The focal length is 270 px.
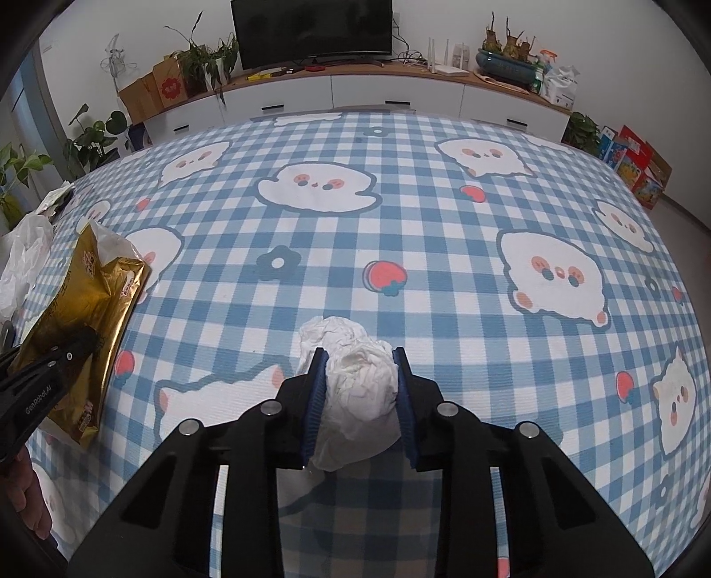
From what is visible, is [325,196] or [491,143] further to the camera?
[491,143]

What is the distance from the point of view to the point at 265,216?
7.74 inches

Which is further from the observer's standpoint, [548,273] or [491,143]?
[491,143]

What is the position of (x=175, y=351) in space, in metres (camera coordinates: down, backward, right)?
(0.038, -0.137, -0.115)

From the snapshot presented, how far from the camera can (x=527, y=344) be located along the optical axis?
137 mm

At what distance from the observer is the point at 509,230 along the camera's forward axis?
0.608ft

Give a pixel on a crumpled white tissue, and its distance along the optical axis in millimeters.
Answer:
(356,383), 99 millimeters

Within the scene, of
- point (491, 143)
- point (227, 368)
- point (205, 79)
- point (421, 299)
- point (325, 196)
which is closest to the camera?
point (227, 368)

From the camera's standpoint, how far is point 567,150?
28.7cm

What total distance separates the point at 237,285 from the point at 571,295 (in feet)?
0.749

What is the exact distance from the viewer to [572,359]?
12.8cm

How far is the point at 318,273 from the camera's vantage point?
166 millimetres

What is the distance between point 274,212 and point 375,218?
0.078 metres

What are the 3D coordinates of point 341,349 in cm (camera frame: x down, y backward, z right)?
(2.5, -11.3, -0.9)

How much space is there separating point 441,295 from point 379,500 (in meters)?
0.116

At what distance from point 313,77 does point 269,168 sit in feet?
3.411

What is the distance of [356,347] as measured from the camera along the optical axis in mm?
110

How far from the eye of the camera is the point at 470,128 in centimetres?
28.8

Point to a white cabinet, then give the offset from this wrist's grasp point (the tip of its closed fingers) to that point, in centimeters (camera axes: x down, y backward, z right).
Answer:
(391,96), offset (-87.0, -83.7, 12.4)
